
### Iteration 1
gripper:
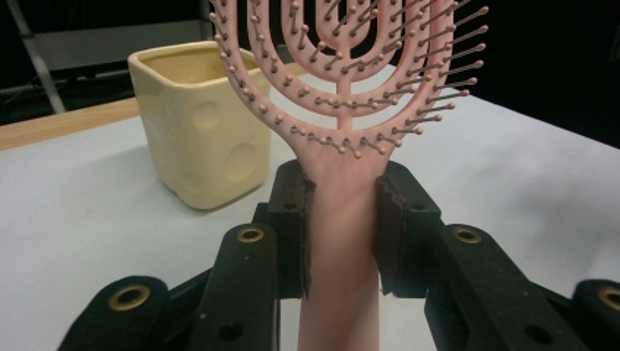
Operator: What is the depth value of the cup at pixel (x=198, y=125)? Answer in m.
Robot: 0.207

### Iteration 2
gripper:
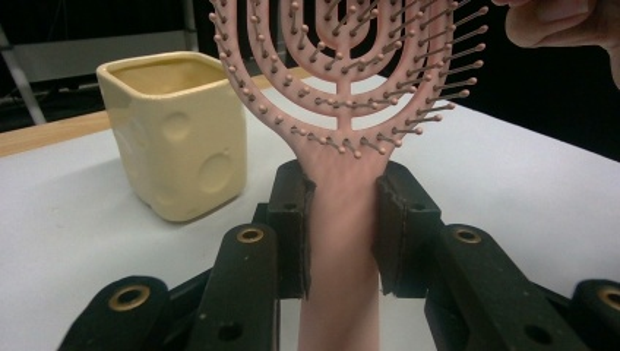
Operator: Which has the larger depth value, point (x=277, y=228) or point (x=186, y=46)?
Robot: point (x=186, y=46)
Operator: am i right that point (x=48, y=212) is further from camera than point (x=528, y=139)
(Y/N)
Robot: N
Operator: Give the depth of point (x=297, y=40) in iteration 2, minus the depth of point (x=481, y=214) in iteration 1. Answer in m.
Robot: -0.209
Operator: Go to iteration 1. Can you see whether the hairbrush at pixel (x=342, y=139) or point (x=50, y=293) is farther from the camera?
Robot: point (x=50, y=293)
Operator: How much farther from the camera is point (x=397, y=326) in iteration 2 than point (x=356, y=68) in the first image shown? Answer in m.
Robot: 0.119
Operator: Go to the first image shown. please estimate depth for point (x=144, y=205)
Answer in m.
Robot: 0.261
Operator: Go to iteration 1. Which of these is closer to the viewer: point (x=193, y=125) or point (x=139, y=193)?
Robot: point (x=193, y=125)
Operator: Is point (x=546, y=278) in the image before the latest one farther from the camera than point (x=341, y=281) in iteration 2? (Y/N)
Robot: Y
